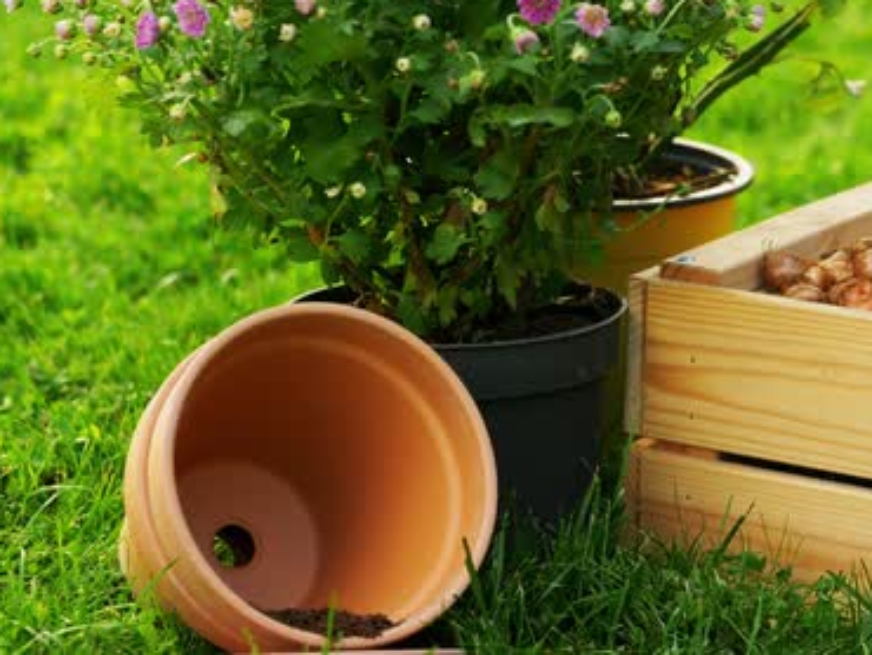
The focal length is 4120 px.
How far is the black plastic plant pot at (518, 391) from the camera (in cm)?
480.6
